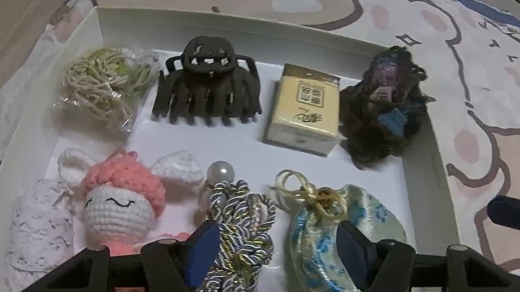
**Question:** Poking the white shallow box at column 427, row 139 so it moves toward the image's vertical centre line: left or right side?
Options: left | right
**Answer:** right

**Question:** Starting at the dark crocheted scrunchie at column 386, row 104 and applying the offset to the pink crochet doll at column 124, row 203 twice, on which side of the pink crochet doll at column 124, row 203 do you land, right or left?
Options: left | right
**Answer:** left

**Question:** In a depth map where nearer surfaces are rendered brighter, which of the pink crochet doll at column 124, row 203 or the dark crocheted scrunchie at column 386, row 104 would appear brighter?
Options: the pink crochet doll | the dark crocheted scrunchie
**Answer:** the pink crochet doll

**Question:** Going left to right through the image, is the dark crocheted scrunchie at column 386, row 104 the first of the pink crochet doll at column 124, row 203 and the dark crocheted scrunchie at column 386, row 104 you would count?
Options: no | yes
**Answer:** no

